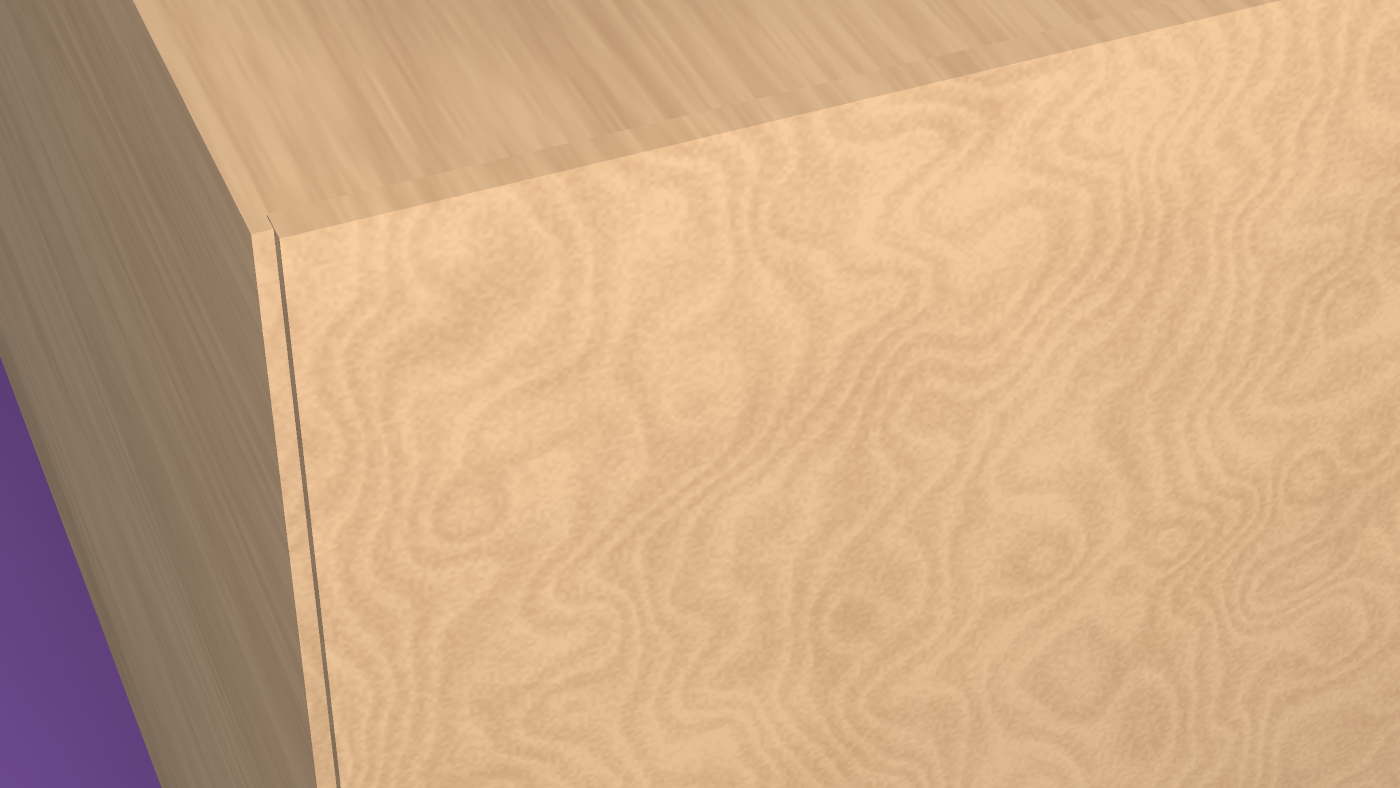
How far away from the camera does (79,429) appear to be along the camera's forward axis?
749 mm

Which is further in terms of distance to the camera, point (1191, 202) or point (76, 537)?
point (76, 537)

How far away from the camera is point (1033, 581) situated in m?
0.56

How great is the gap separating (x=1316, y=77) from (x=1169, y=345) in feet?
0.19

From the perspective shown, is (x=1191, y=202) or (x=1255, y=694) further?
(x=1255, y=694)

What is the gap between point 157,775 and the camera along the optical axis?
0.79m

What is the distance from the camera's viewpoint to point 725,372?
489 mm

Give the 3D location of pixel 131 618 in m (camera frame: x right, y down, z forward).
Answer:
(-0.147, 0.058, 0.745)

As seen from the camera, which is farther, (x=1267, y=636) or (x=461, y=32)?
(x=1267, y=636)

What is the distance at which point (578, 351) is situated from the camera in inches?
18.62

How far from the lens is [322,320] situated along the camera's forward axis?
0.45 metres

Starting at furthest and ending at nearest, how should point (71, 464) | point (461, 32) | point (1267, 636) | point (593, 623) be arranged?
point (71, 464)
point (1267, 636)
point (593, 623)
point (461, 32)

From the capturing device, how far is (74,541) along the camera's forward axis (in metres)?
0.84

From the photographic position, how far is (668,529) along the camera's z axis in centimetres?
50.6

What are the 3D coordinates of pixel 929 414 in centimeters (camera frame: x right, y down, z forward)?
(4.1, 0.4, 51.5)

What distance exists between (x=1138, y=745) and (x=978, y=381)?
121 mm

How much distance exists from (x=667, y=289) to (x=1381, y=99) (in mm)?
137

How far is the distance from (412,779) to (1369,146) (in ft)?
0.68

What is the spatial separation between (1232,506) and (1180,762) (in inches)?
2.82

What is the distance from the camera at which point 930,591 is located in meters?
0.54

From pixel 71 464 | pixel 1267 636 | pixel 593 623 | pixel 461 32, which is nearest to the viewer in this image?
pixel 461 32

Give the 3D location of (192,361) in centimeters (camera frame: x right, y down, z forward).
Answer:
(-9.3, -0.6, 52.8)

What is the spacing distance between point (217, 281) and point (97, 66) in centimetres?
8.9
